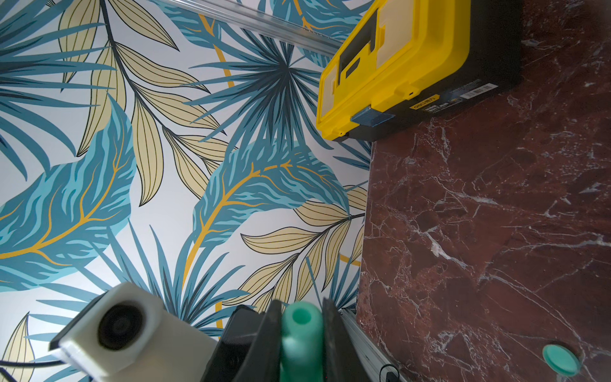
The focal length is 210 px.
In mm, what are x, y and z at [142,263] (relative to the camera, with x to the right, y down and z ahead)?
(-368, 164, 498)

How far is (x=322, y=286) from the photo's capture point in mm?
651

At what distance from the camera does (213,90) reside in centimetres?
54.4

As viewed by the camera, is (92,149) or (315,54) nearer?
(92,149)

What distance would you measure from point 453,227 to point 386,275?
0.20 metres

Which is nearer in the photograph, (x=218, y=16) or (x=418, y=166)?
(x=418, y=166)

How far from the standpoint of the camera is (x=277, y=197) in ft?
1.97

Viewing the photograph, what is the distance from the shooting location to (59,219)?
17.57 inches

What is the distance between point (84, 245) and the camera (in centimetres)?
46.2

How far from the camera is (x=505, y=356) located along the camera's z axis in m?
0.29

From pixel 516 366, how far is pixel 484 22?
41.0 cm

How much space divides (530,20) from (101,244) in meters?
0.85

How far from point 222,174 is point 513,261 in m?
0.57

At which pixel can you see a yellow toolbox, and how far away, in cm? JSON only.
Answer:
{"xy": [396, 66], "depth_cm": 28.7}

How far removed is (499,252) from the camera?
307 millimetres

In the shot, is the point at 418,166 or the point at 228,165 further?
the point at 228,165

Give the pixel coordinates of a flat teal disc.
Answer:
(560, 360)

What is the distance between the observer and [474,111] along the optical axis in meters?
0.36

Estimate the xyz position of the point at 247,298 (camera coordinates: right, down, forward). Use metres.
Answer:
(-0.145, 0.278, 0.580)
